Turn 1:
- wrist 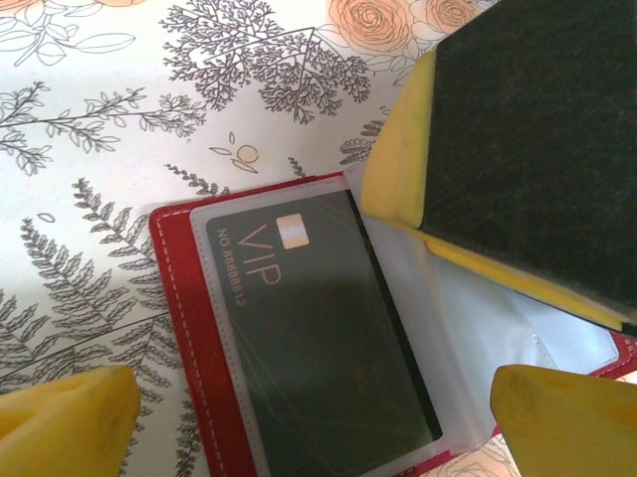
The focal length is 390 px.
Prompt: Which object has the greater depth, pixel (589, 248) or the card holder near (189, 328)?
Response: card holder near (189, 328)

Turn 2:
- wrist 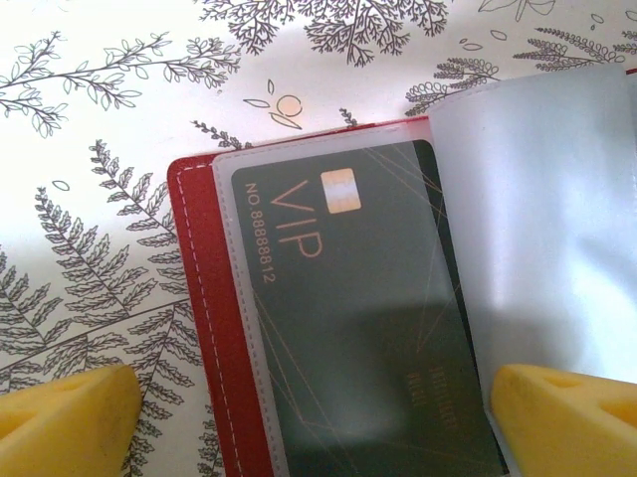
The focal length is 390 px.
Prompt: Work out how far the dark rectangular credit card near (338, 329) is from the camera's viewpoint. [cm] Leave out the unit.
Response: 9

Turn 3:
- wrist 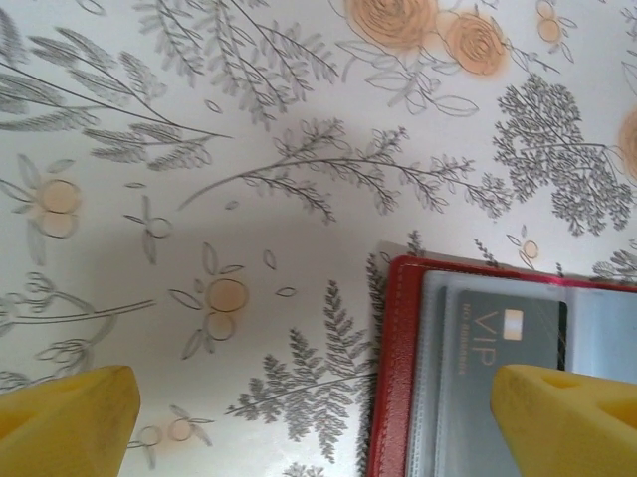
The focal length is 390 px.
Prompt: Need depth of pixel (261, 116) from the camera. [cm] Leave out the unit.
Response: 13

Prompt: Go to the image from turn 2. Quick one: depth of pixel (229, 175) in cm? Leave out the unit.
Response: 10

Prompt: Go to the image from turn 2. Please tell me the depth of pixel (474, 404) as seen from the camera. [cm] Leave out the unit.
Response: 9

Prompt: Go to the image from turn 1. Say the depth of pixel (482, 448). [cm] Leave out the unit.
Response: 13

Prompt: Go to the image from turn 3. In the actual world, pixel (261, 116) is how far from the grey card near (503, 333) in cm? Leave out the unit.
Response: 12

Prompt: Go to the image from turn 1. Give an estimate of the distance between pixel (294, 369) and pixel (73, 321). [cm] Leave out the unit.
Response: 7

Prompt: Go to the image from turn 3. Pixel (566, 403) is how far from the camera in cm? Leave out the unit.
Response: 7

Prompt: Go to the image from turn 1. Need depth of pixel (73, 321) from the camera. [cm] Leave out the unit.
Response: 12

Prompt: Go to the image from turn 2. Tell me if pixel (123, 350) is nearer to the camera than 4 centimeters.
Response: no

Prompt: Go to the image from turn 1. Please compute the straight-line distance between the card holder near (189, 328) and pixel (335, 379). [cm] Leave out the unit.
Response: 5

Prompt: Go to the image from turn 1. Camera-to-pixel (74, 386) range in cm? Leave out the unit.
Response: 8

